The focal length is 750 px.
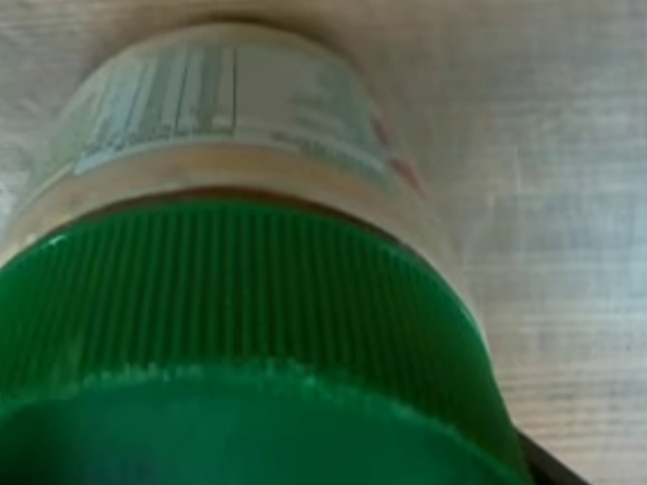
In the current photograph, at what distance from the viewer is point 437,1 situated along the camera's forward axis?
127mm

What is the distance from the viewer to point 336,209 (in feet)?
0.25

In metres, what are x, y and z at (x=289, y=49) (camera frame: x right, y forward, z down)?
(-0.005, 0.118, -0.031)

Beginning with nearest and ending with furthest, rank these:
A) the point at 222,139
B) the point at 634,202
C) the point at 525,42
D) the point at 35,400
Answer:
the point at 35,400 < the point at 222,139 < the point at 525,42 < the point at 634,202

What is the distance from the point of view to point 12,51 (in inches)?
4.91

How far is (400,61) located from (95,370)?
3.66 inches

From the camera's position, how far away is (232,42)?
116 mm

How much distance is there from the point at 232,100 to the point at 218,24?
40 millimetres

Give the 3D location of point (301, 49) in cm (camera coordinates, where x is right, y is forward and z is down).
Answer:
(-0.4, 12.1, -3.1)

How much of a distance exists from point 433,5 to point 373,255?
0.07 m

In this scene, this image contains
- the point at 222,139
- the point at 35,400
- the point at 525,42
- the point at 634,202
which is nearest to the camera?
the point at 35,400

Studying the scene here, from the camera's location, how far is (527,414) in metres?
0.18

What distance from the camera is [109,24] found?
12.3 centimetres

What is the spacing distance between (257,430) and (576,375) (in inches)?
5.36

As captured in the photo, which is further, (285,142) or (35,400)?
(285,142)

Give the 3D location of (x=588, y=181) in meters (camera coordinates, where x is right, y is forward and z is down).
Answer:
(0.049, 0.150, -0.012)

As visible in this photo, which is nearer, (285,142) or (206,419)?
(206,419)

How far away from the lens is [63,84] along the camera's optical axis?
0.423 feet

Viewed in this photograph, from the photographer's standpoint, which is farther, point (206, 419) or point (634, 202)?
point (634, 202)

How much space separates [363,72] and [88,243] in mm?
78

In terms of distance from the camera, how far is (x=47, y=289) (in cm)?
6.3

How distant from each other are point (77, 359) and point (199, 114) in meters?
0.04

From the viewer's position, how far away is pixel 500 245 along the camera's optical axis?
0.16 m
